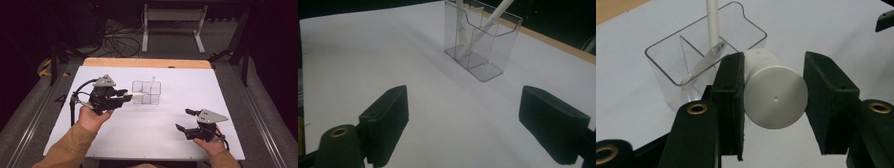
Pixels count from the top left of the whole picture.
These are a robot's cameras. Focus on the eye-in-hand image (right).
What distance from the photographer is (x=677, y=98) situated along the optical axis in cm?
25.5

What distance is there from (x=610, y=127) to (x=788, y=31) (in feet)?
1.017

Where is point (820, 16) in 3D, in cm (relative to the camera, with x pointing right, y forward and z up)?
(14.5, 44.5, 13.1)

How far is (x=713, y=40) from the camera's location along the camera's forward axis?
11.08 inches

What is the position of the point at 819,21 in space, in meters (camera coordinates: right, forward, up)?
(0.141, 0.438, 0.120)

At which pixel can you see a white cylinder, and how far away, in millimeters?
(775, 96), 97 millimeters

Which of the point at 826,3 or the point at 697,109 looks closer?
the point at 697,109

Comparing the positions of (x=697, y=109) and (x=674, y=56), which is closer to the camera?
(x=697, y=109)

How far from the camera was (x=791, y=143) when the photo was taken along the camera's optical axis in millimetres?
300

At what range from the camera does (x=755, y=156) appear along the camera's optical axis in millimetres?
289

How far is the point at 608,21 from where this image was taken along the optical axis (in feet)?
1.325

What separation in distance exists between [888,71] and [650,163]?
0.408 meters

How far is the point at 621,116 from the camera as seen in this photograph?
310 mm

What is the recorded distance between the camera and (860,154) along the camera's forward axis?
7.3 cm

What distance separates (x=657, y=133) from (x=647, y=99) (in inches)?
2.09

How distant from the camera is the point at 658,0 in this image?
0.442 metres

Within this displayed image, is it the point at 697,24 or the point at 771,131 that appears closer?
the point at 697,24
